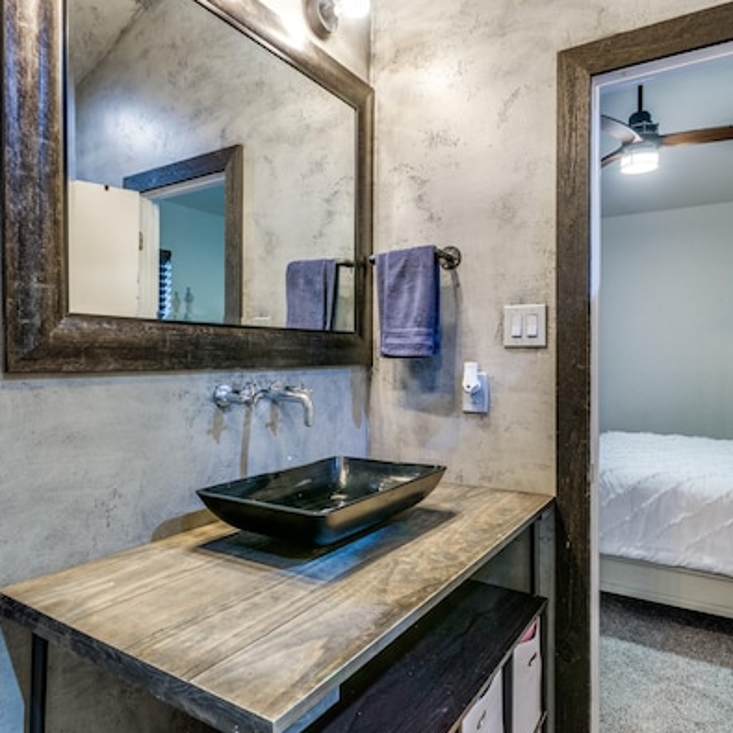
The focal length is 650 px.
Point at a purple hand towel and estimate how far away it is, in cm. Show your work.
Location: (409, 303)
Edge pixels: (407, 249), (411, 357)
Size in the image = sqrt((411 - 407)**2 + (357 - 249)**2) = 108 px
True size ~ 29.7 cm
Depth = focal length * true size / size in the image = 650 * 29.7 / 108 = 178.8 cm
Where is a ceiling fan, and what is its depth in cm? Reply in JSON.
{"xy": [652, 141], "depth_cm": 269.3}
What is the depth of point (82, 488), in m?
1.26
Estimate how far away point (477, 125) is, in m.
1.79
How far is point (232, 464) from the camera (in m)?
1.54
